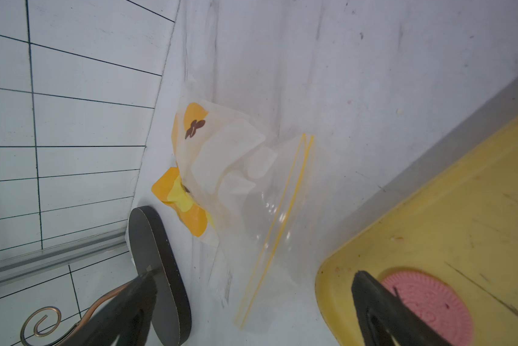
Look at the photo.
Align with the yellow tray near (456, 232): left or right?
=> My answer: right.
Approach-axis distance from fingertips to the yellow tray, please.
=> About 1.6 centimeters.
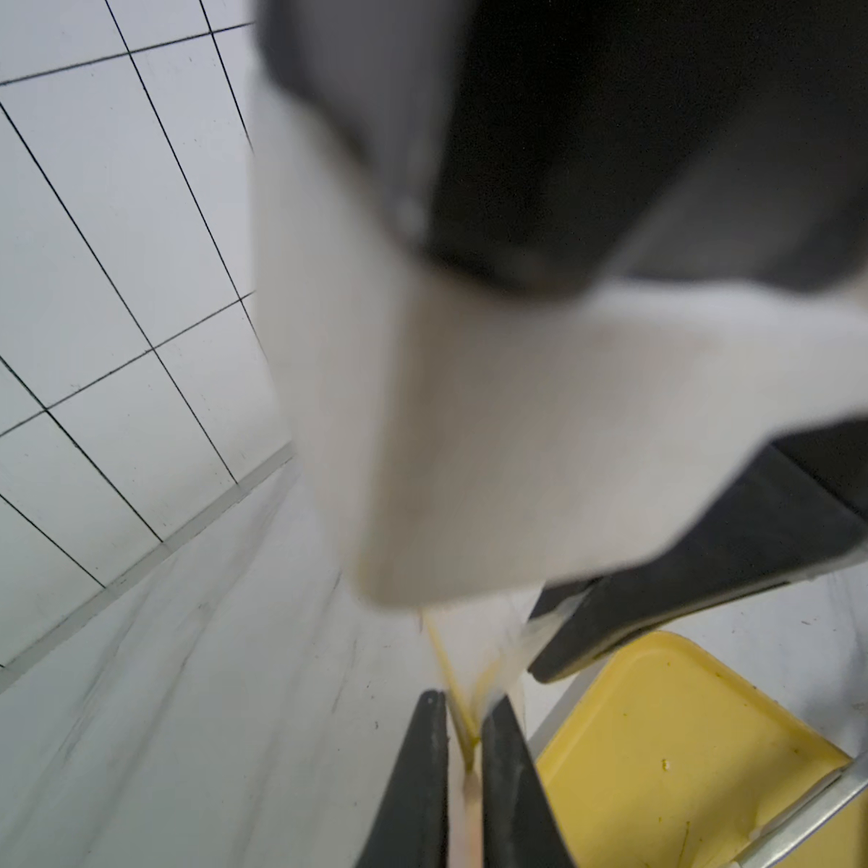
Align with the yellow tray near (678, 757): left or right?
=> My answer: right.
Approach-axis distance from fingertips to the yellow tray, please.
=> About 10.1 centimeters.
